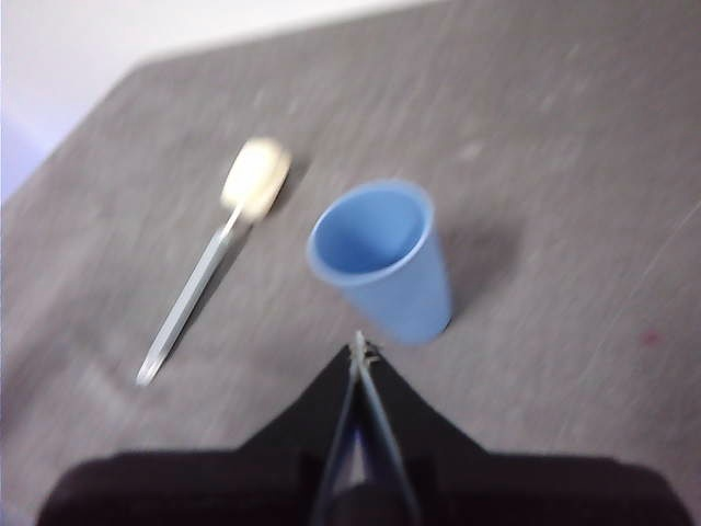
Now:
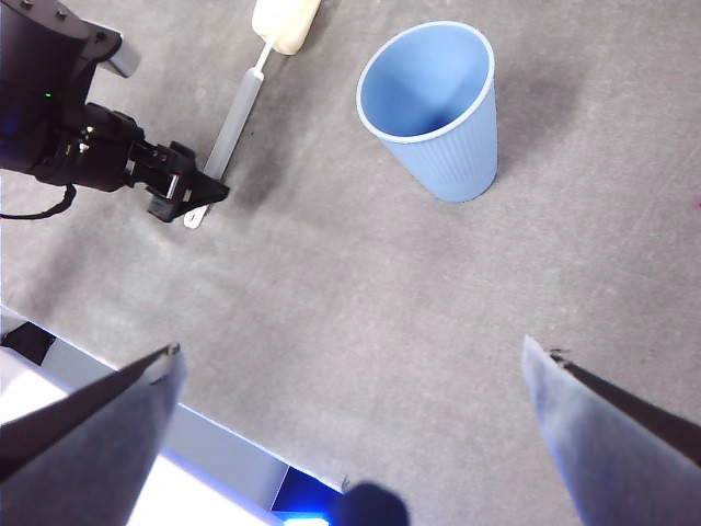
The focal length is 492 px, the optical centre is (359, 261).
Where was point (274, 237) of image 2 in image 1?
[230, 389]
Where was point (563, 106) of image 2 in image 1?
[507, 255]
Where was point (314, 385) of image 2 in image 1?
out of view
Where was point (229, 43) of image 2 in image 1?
[204, 212]
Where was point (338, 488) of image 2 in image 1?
out of view
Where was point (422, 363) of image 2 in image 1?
hidden
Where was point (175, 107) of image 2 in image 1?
[145, 268]
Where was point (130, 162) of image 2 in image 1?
moved
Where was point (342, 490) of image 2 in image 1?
out of view
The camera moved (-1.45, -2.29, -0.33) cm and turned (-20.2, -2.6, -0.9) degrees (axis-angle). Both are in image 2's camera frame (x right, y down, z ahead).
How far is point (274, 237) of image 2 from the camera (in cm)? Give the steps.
Same point in image 1: (230, 389)
Lens distortion: small
Without the rotation = (230, 389) rotated by (20.2, 2.6, 0.9) degrees = (256, 210)
Disparity in y = 210 - 237 = -27 px
Pixels from centre = 210 - 261 = -51 px
Depth = (focal length * move down - pixels from centre * move ahead) / disparity = (492 * (-2.29) - (-51) * (-0.33)) / (-27) = (-1126.68 - 16.83) / (-27) = -1143.51 / (-27) = 42.4 cm
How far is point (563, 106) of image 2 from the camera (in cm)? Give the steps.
Same point in image 1: (507, 255)
Lens distortion: small
Without the rotation = (507, 255) rotated by (20.2, 2.6, 0.9) degrees = (545, 74)
Disparity in y = 74 - 106 = -32 px
Pixels from centre = 74 - 261 = -187 px
Depth = (focal length * move down - pixels from centre * move ahead) / disparity = (492 * (-2.29) - (-187) * (-0.33)) / (-32) = (-1126.68 - 61.71) / (-32) = -1188.39 / (-32) = 37.1 cm
